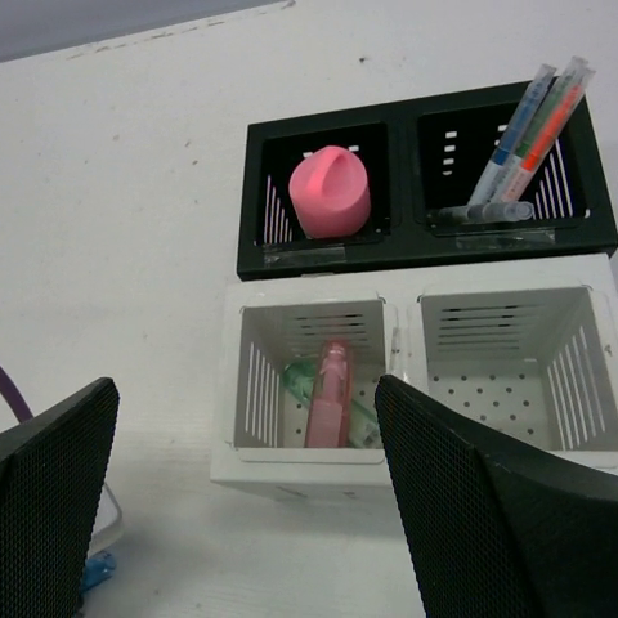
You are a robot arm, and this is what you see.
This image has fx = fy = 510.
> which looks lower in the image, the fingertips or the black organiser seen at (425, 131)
the fingertips
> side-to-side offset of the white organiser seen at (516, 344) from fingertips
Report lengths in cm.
15.9cm to the right
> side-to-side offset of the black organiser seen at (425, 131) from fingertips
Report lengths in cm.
10.4cm to the right
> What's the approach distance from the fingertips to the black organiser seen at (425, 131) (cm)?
19.2cm
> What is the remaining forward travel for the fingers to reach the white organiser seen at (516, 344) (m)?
0.096m
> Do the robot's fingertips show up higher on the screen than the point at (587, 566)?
yes
